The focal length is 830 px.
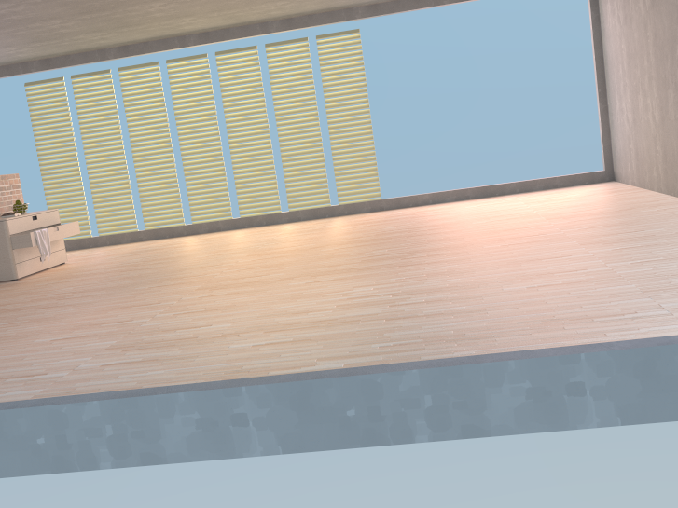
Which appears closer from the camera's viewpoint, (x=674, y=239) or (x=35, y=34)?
(x=674, y=239)

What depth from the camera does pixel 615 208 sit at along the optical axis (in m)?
7.22

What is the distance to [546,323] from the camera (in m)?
3.49

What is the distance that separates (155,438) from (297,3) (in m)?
7.29

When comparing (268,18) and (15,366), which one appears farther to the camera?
(268,18)

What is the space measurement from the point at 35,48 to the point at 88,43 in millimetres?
596

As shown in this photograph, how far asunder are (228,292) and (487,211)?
3799 millimetres

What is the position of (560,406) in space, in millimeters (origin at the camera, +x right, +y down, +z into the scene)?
(672, 466, 2527)

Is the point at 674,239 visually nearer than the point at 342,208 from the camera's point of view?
Yes

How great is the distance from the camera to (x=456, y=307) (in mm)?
4056

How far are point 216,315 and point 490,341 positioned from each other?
190 centimetres

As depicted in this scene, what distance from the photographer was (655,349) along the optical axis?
97.3 inches

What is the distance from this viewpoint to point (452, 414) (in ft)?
8.42

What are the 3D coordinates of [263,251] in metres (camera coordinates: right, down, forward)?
(-0.70, -0.03, 7.64)

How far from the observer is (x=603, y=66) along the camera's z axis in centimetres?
977

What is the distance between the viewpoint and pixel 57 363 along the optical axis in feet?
13.2

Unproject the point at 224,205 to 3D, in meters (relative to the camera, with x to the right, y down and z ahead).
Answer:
(-1.47, -0.62, 10.54)

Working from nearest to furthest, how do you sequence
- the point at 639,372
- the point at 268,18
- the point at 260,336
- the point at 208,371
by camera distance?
the point at 639,372 < the point at 208,371 < the point at 260,336 < the point at 268,18

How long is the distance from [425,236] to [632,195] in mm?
2361

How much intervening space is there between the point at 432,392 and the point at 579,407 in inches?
17.5

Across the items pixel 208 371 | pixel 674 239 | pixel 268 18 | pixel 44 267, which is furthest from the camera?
pixel 268 18

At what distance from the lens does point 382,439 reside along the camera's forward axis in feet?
8.54

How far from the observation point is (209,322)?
179 inches
